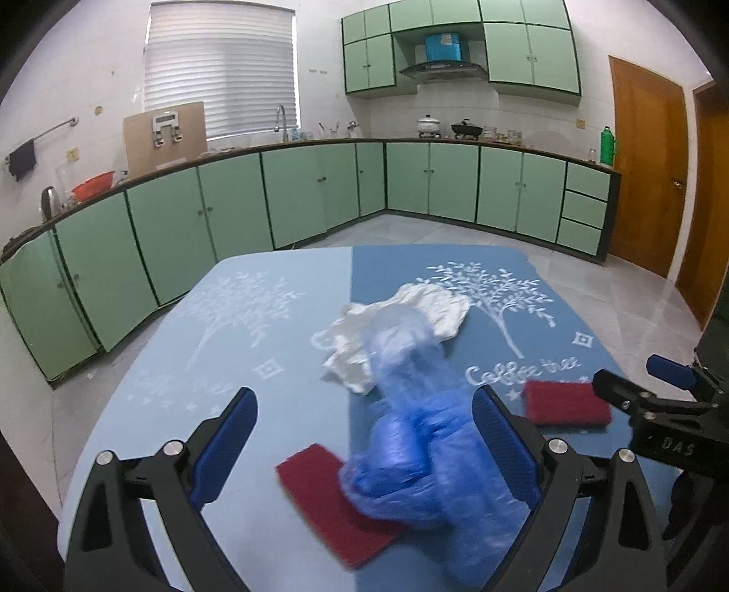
<question>The surface at (x=577, y=165) — depth (metres)?</question>
<answer>1.40</answer>
<question>Depth estimate for the surface at (x=339, y=158), please. [metres]</question>
<answer>1.98</answer>
<question>Can you tell me which is farther away, the surface at (x=313, y=177) or the surface at (x=182, y=383)?</question>
<answer>surface at (x=313, y=177)</answer>
